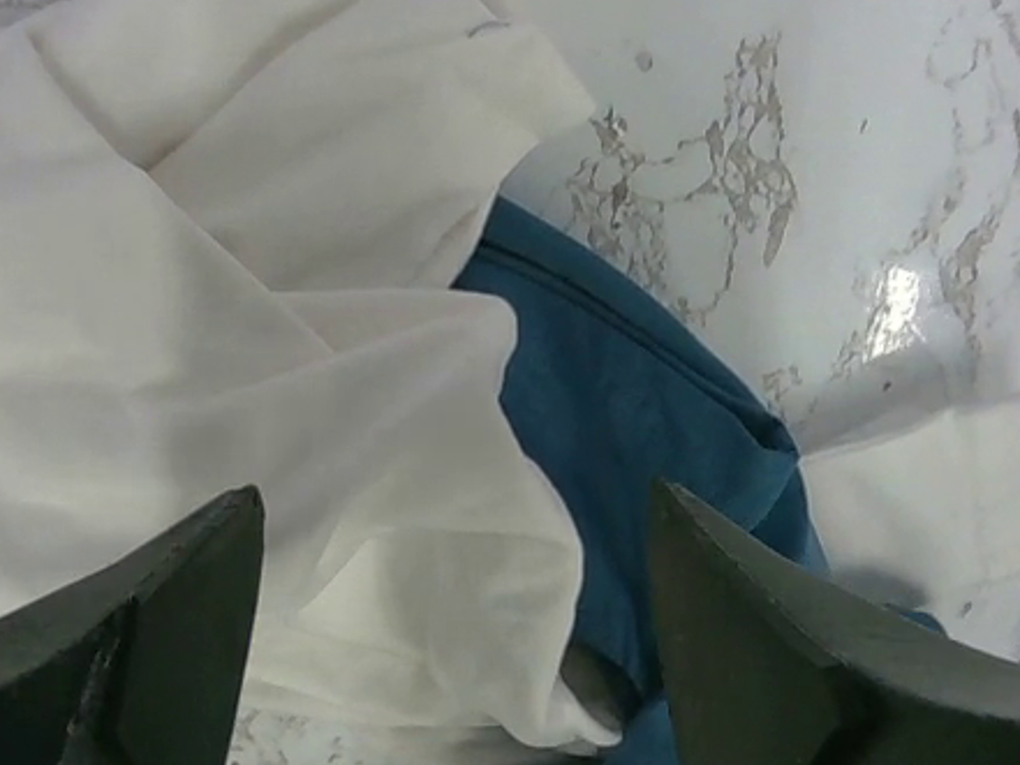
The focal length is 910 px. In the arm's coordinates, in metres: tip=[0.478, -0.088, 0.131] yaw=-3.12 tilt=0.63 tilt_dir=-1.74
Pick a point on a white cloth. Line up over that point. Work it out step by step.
White cloth: pixel (72, 273)
Spot straight below the gripper: (439, 475)
Error right in the picture ≈ -0.061 m
Error up in the picture ≈ 0.036 m
Picture right, in the arm's axes = (cos(yaw), sin(yaw)) = (cos(-3.12), sin(-3.12)) = (-1.000, -0.022)
Picture up, in the arm's axes = (-sin(yaw), cos(yaw)) = (0.022, -1.000)
Move = error right × picture right + error up × picture up = -0.061 × (-1.000, -0.022) + 0.036 × (0.022, -1.000) = (0.062, -0.035) m
Target = tip + move = (0.478, -0.088) + (0.062, -0.035) = (0.540, -0.123) m
Distance to move = √(0.062² + (-0.035)²) = 0.071 m
Lined up before the move (within 0.02 m)? 0.071 ≥ 0.02, so no
